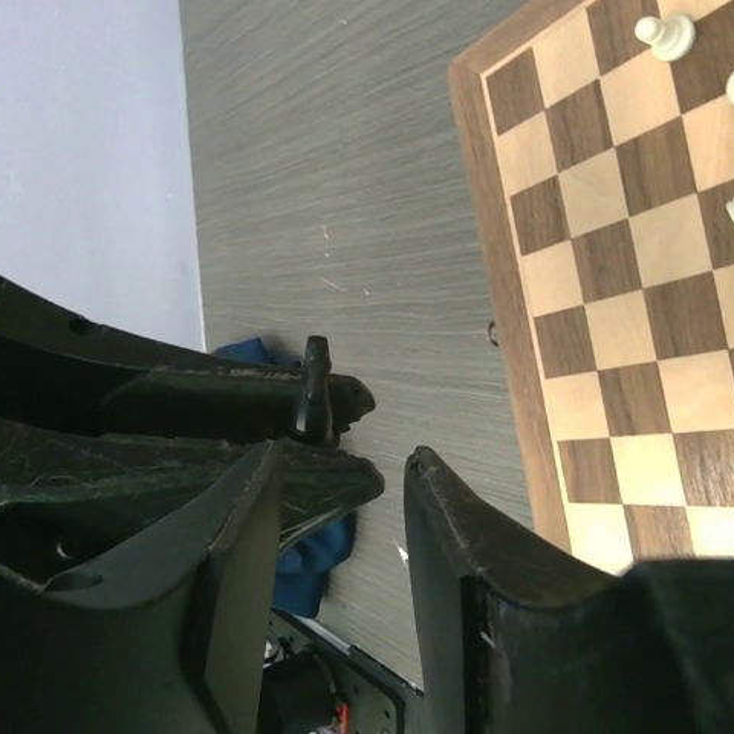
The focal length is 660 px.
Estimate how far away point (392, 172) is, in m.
0.436
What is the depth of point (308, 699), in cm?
53.2
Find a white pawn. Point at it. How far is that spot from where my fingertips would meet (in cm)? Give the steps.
Where the fingertips would meet: at (339, 455), depth ≈ 14.9 cm
White pawn: at (669, 34), depth ≈ 25.0 cm
Ahead = object depth − fingertip depth = 25.0 − 14.9 = 10.1 cm
Right of the fingertips ≈ 12.4 cm
Down from the fingertips ≈ -14.8 cm
Straight-line distance = √(ahead² + right² + down²) = √(10.1² + 12.4² + (-14.8)²) = 21.8 cm
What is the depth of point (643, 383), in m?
0.281
